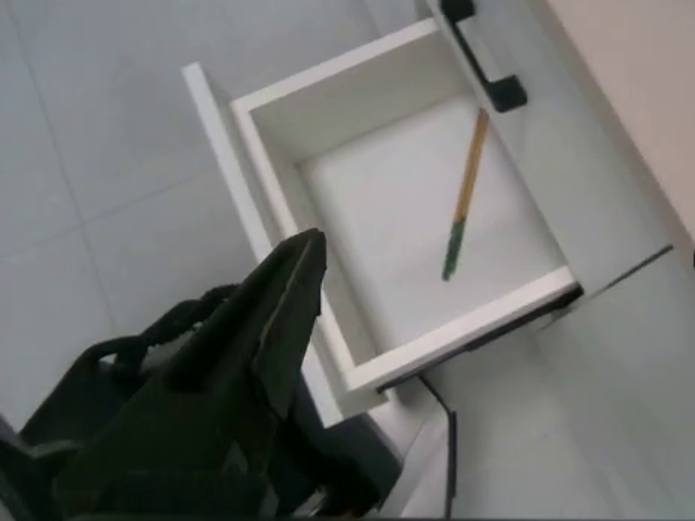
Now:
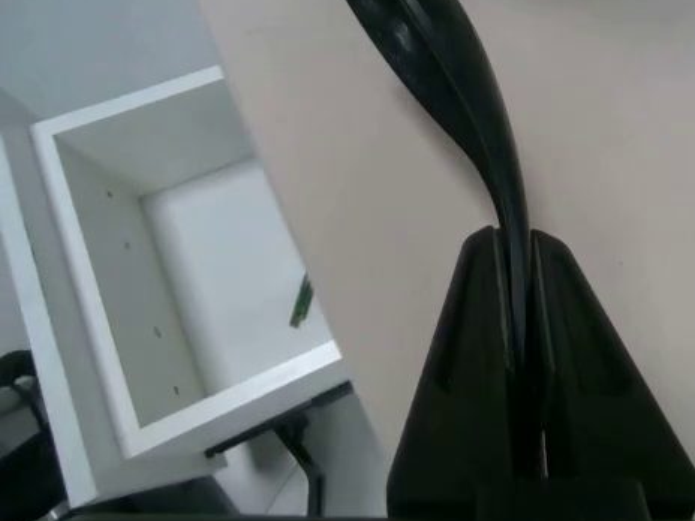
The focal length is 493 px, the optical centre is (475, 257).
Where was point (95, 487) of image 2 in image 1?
[340, 412]
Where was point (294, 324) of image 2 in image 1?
[445, 278]
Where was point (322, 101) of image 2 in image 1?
[661, 97]
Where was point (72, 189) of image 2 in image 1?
[270, 159]
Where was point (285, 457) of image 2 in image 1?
[423, 395]
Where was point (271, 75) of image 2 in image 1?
[617, 76]
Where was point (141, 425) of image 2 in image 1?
[356, 364]
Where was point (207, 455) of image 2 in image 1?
[378, 392]
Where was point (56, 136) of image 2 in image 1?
[251, 112]
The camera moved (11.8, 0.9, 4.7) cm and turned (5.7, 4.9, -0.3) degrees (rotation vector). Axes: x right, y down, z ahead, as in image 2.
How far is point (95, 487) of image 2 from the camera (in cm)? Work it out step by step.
Same point in image 1: (340, 412)
Lens distortion: small
With the camera's turn undone = (340, 412) rotated by (-5.7, -4.9, 0.3) degrees = (286, 472)
Shift in x = 286 - 95 = 191 px
Pixels from centre = 286 - 475 = -189 px
Depth = (focal length * move right - pixels from centre * move ahead) / shift = (493 * 11.8 - (-189) * 4.7) / 191 = (5817.4 - (-888.3)) / 191 = 6705.7 / 191 = 35.1 cm
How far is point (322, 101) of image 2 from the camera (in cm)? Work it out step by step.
Same point in image 1: (661, 97)
Lens distortion: small
With the camera's turn undone = (661, 97) rotated by (-5.7, -4.9, 0.3) degrees = (611, 154)
Shift in x = 611 - 322 = 289 px
Pixels from centre = 611 - 475 = 136 px
Depth = (focal length * move right - pixels from centre * move ahead) / shift = (493 * 11.8 - 136 * 4.7) / 289 = (5817.4 - 639.2) / 289 = 5178.2 / 289 = 17.9 cm
